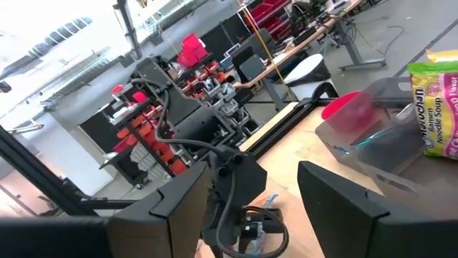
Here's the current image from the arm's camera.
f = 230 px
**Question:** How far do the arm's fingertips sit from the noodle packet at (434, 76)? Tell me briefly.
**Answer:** 33.7 cm.

